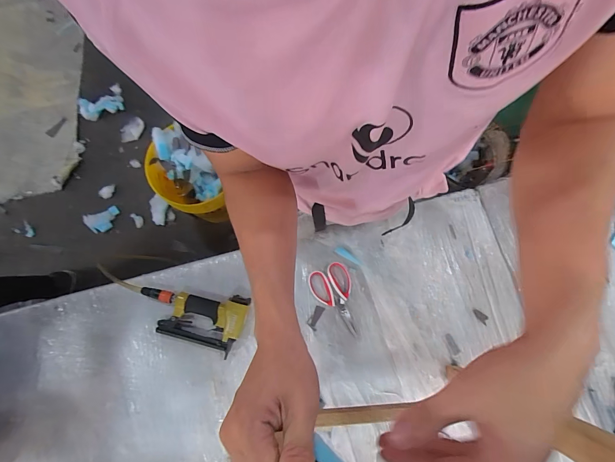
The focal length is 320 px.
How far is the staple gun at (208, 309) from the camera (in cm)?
75.7
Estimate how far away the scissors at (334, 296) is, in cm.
77.7
